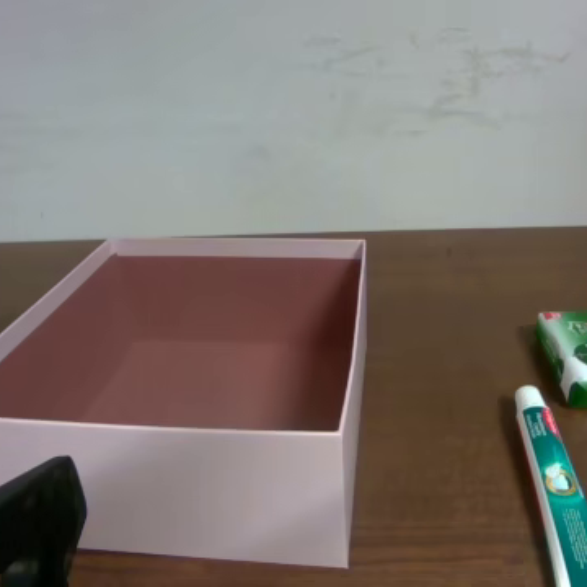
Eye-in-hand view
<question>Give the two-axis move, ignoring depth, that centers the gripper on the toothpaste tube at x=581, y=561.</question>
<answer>right by 11.3 centimeters / down by 14.3 centimeters</answer>
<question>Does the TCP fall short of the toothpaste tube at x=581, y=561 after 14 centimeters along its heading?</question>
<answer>no</answer>
